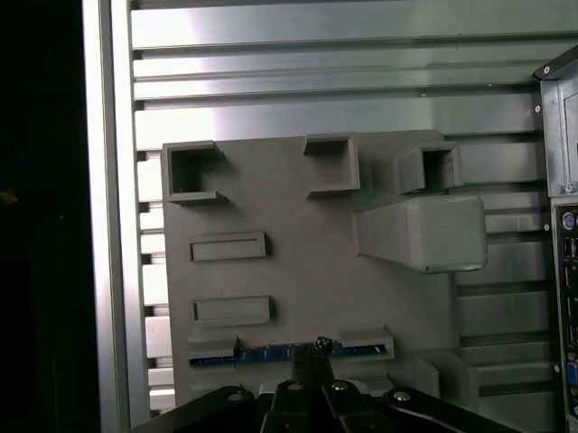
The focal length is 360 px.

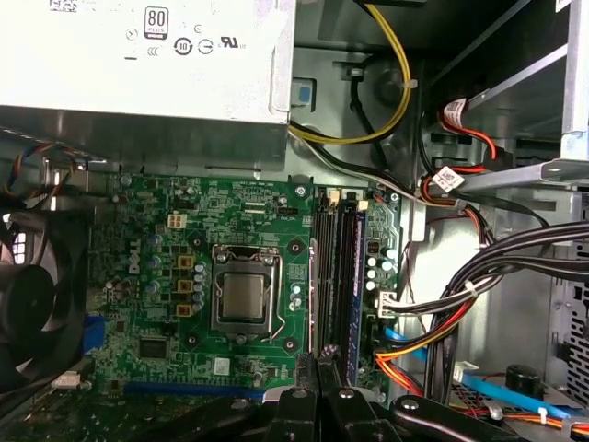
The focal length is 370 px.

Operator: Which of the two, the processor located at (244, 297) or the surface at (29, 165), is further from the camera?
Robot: the processor located at (244, 297)
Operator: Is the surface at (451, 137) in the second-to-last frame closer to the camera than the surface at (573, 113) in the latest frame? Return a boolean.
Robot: false
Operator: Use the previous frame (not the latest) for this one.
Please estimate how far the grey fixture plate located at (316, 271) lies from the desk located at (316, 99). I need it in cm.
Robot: 13.2 centimetres
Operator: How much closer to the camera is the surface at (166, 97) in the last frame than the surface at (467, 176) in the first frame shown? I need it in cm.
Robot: 14.5 centimetres
